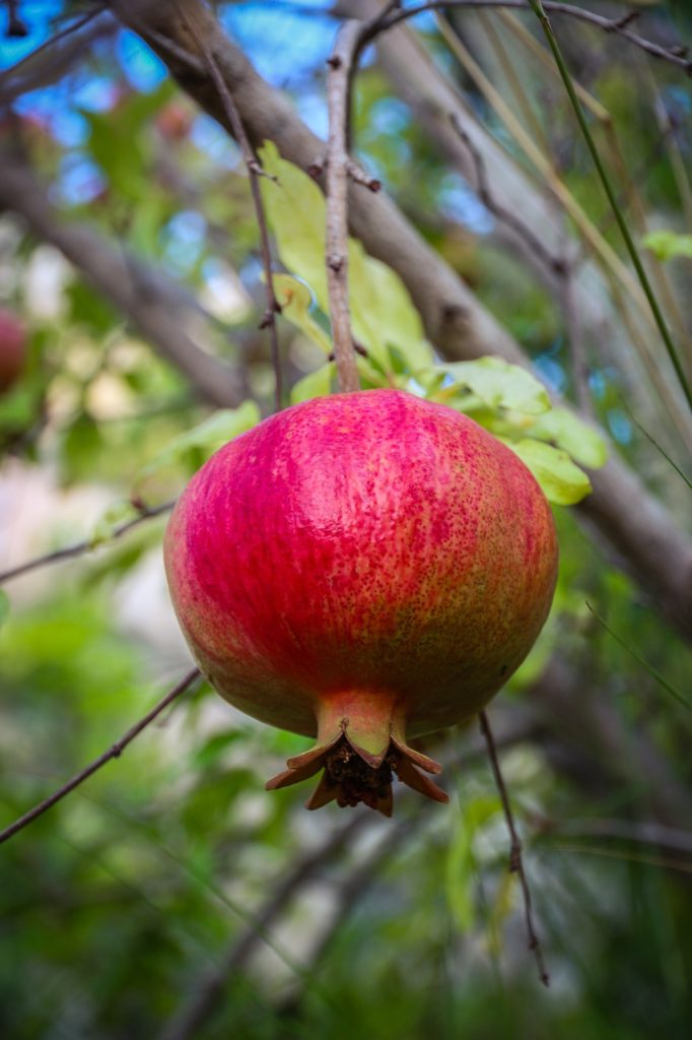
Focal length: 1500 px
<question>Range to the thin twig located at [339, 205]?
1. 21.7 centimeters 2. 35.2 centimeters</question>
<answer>2</answer>
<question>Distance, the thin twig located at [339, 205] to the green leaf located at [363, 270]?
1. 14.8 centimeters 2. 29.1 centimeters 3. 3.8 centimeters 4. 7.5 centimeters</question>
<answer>4</answer>
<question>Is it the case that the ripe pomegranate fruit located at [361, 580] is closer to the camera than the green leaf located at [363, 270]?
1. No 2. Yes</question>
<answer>2</answer>
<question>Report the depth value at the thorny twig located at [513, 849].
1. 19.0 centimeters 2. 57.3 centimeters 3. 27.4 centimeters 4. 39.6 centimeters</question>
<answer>4</answer>
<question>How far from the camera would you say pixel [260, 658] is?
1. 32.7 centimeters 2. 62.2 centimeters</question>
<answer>1</answer>
